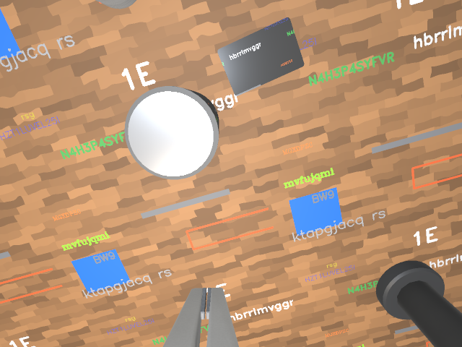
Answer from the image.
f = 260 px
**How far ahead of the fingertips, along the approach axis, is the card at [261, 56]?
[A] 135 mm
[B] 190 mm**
[B] 190 mm

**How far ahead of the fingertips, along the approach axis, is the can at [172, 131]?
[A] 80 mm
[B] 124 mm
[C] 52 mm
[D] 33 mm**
[A] 80 mm

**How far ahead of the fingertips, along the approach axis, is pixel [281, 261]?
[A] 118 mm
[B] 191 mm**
[B] 191 mm

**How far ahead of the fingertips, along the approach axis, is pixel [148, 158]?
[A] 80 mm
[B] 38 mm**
[A] 80 mm

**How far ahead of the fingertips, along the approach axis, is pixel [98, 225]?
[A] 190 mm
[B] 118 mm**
[A] 190 mm

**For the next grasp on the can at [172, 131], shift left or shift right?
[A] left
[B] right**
[A] left

